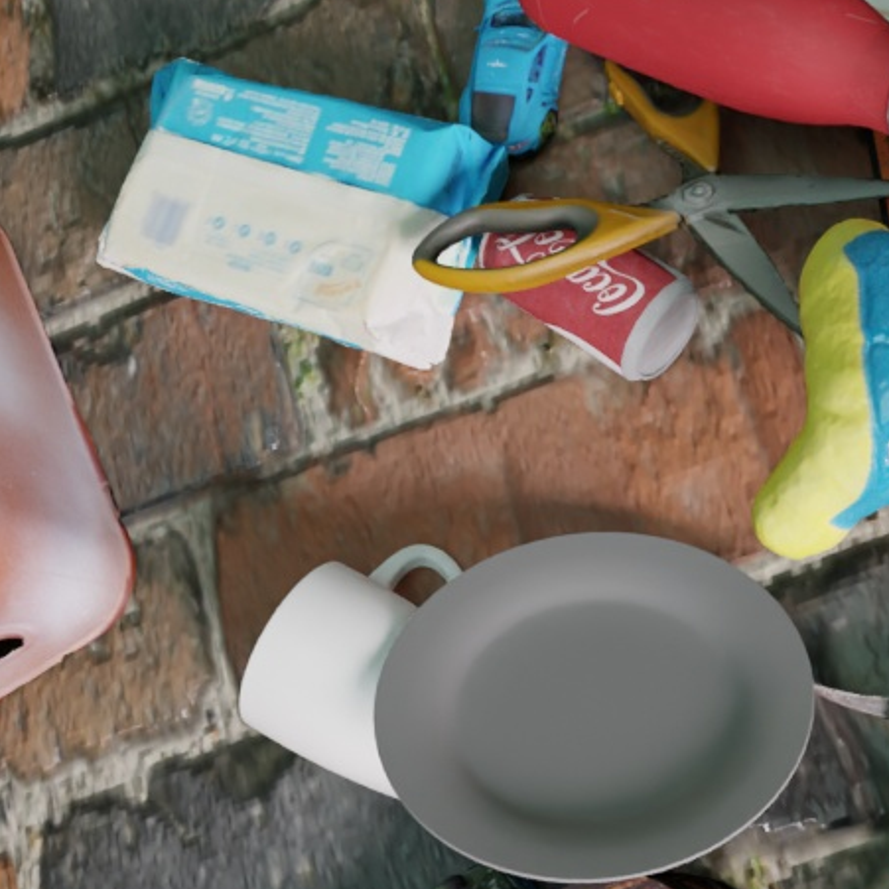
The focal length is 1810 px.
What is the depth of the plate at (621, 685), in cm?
73.6
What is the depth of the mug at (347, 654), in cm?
80.2
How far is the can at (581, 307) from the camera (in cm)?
83.0
